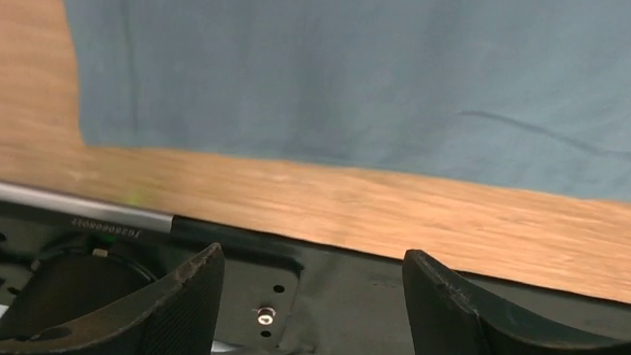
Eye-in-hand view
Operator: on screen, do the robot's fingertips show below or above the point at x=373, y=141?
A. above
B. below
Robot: B
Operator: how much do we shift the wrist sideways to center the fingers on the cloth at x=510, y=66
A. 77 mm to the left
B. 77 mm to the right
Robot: B
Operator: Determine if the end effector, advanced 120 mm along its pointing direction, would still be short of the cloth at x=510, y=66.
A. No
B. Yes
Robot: A
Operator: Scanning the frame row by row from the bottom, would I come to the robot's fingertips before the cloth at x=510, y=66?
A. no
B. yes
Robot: B
